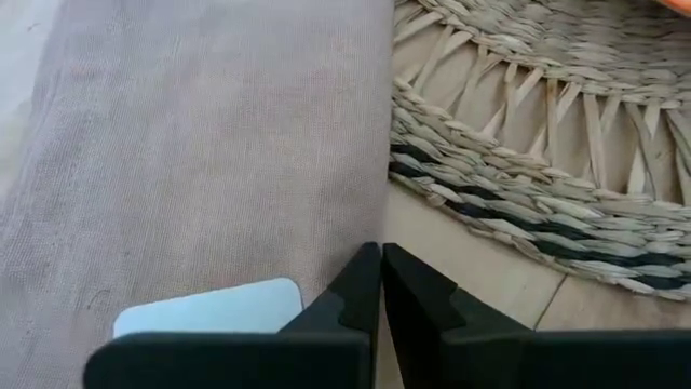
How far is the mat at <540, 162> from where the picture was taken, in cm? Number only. 11.7
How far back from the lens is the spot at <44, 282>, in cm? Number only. 10.8
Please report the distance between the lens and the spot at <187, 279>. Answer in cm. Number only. 11.1
